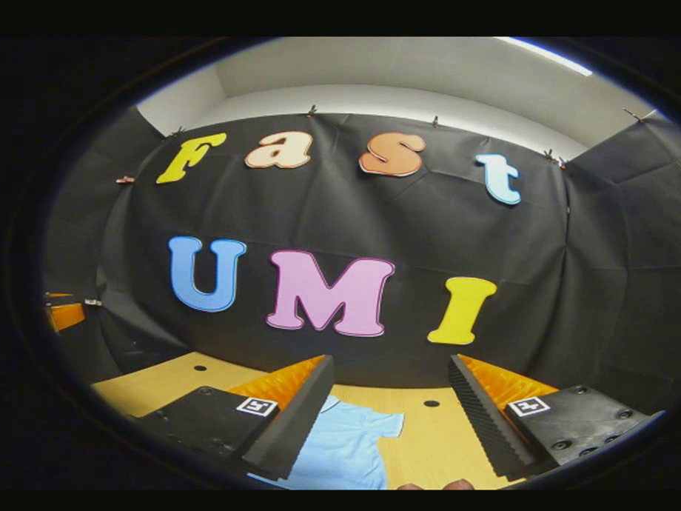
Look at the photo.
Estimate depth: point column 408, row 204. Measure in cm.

65.1 cm.

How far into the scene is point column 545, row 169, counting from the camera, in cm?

64.0 cm.

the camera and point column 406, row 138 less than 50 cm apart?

No.

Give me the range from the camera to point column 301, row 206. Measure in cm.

70.6 cm.

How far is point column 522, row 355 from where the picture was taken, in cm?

61.8 cm.

